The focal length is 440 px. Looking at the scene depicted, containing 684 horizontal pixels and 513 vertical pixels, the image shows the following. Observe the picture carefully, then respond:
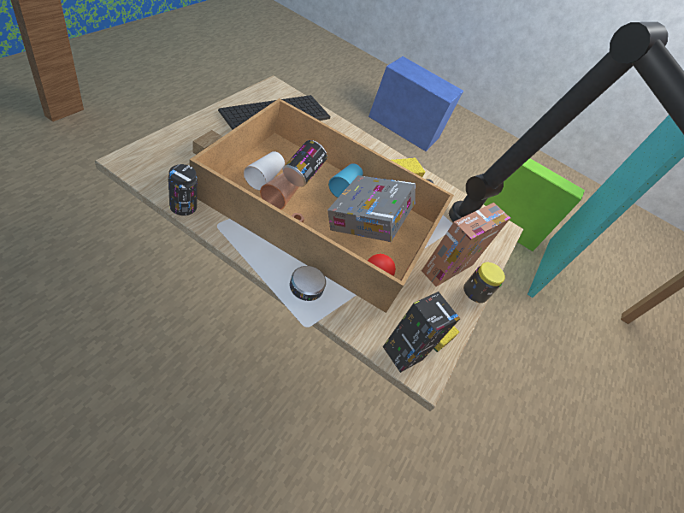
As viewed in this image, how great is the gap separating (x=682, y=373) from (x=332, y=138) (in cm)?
228.1

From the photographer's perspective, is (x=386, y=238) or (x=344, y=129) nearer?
(x=386, y=238)

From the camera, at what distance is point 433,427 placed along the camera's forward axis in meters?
1.76

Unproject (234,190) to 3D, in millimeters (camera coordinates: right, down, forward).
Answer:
(-260, -161, 1064)

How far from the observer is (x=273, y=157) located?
1.23 meters

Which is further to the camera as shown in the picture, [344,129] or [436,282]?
[344,129]

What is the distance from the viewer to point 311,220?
1.22m

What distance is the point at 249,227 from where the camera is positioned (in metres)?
1.13

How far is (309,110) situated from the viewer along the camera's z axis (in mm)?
1517

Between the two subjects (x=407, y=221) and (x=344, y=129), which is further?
(x=344, y=129)

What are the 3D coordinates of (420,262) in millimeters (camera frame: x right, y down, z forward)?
(219, 18, 1226)

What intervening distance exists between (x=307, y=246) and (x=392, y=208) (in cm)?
23.8

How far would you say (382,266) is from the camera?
107.9 cm

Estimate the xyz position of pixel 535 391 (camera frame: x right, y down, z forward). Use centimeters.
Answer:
(87.9, 61.1, 199.2)

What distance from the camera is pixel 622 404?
81.58 inches

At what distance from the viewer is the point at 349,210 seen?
1.12m

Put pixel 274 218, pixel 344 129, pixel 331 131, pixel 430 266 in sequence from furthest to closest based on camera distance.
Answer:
1. pixel 344 129
2. pixel 331 131
3. pixel 430 266
4. pixel 274 218

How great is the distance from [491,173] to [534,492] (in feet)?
4.20

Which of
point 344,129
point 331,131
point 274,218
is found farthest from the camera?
point 344,129

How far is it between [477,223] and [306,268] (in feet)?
1.42

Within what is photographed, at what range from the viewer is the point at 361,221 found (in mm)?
1111

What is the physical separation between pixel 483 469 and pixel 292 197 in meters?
1.29

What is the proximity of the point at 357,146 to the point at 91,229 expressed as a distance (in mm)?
1312
